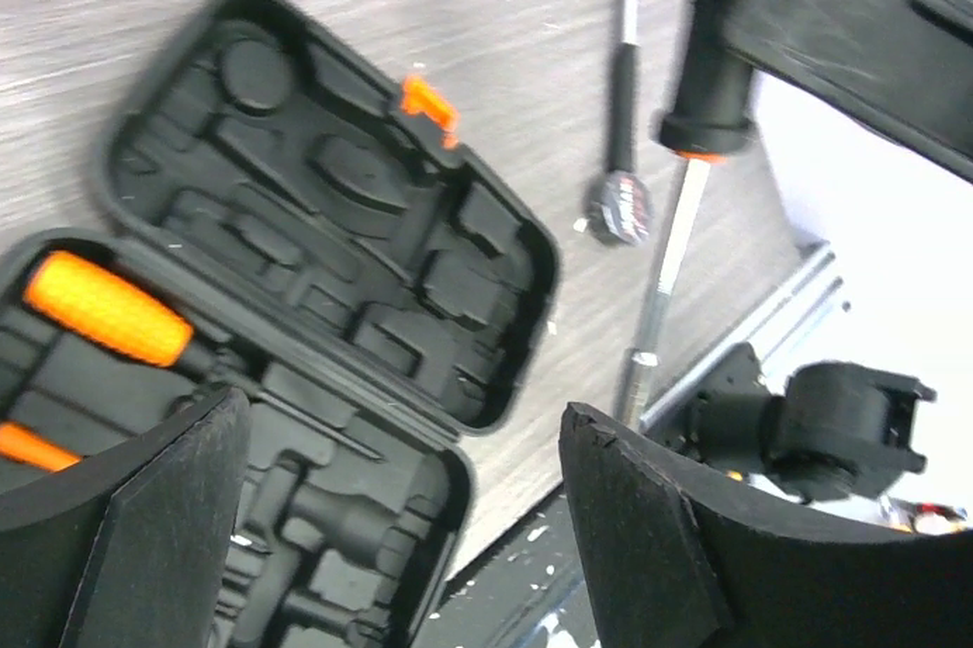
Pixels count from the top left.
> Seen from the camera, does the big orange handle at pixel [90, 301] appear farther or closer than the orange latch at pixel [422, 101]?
Closer
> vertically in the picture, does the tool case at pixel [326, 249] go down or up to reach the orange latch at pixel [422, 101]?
Up
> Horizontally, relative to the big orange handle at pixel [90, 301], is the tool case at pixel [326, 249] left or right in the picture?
Right
